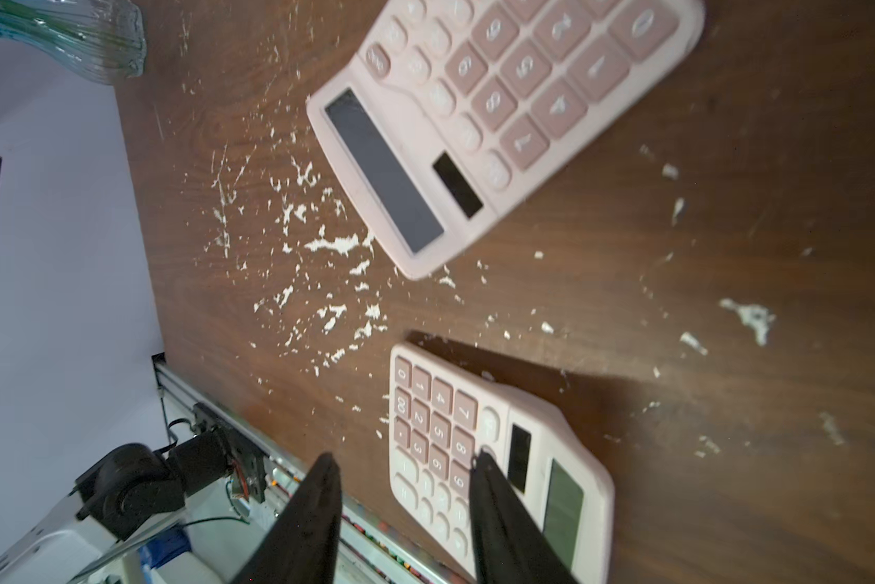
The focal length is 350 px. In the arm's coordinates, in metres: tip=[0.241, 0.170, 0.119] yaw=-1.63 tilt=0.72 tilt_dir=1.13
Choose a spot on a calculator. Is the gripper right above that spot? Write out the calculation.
Calculator: pixel (459, 416)
Going straight down, the gripper lands at: (542, 344)
Offset right in the picture ≈ -0.035 m
Offset up in the picture ≈ -0.043 m
Picture right, in the arm's axes = (cos(yaw), sin(yaw)) = (cos(-1.63), sin(-1.63)) = (-0.059, -0.998)
Picture up, in the arm's axes = (-sin(yaw), cos(yaw)) = (0.998, -0.059)
Move = offset right × picture right + offset up × picture up = -0.035 × (-0.059, -0.998) + (-0.043) × (0.998, -0.059) = (-0.041, 0.037) m
Goal = tip + move = (0.241, 0.170) + (-0.041, 0.037) = (0.200, 0.207) m
Length of the move = √((-0.041)² + 0.037²) = 0.055 m
Lined up (within 0.02 m)? 0.055 ≥ 0.02, so no
